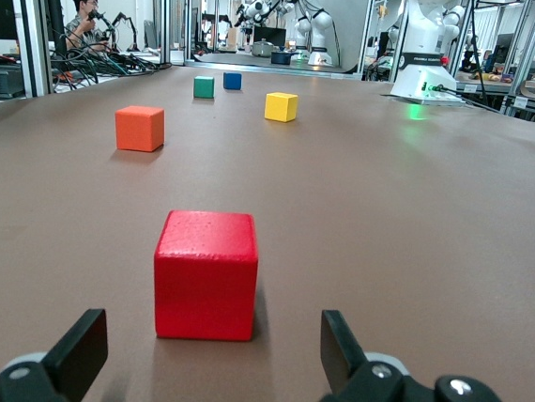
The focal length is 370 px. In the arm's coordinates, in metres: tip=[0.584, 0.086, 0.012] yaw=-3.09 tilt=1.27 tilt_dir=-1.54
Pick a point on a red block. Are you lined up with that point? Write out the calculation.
Red block: at (206, 275)
Where the gripper would land if lowered vertically: (213, 356)
Gap right in the picture ≈ -0.004 m
Gap up in the picture ≈ 0.012 m
Picture right, in the arm's axes = (cos(yaw), sin(yaw)) = (cos(-3.09), sin(-3.09)) = (-0.999, -0.052)
Picture up, in the arm's axes = (-sin(yaw), cos(yaw)) = (0.052, -0.999)
Move = gap right × picture right + gap up × picture up = -0.004 × (-0.999, -0.052) + 0.012 × (0.052, -0.999) = (0.005, -0.012) m
New position = tip + move = (0.584, 0.086) + (0.005, -0.012) = (0.589, 0.074) m
Distance to move = √(0.005² + (-0.012)²) = 0.013 m
Lined up (within 0.02 m)? 0.013 < 0.02, so yes
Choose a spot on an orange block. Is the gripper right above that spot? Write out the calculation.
Orange block: at (141, 129)
Where the gripper would land if lowered vertically: (213, 356)
Gap right in the picture ≈ -0.109 m
Gap up in the picture ≈ 0.324 m
Picture right, in the arm's axes = (cos(yaw), sin(yaw)) = (cos(-3.09), sin(-3.09)) = (-0.999, -0.052)
Picture up, in the arm's axes = (-sin(yaw), cos(yaw)) = (0.052, -0.999)
Move = gap right × picture right + gap up × picture up = -0.109 × (-0.999, -0.052) + 0.324 × (0.052, -0.999) = (0.126, -0.318) m
New position = tip + move = (0.584, 0.086) + (0.126, -0.318) = (0.710, -0.232) m
Distance to move = √(0.126² + (-0.318)²) = 0.342 m
Lined up (within 0.02 m)? 0.342 ≥ 0.02, so no
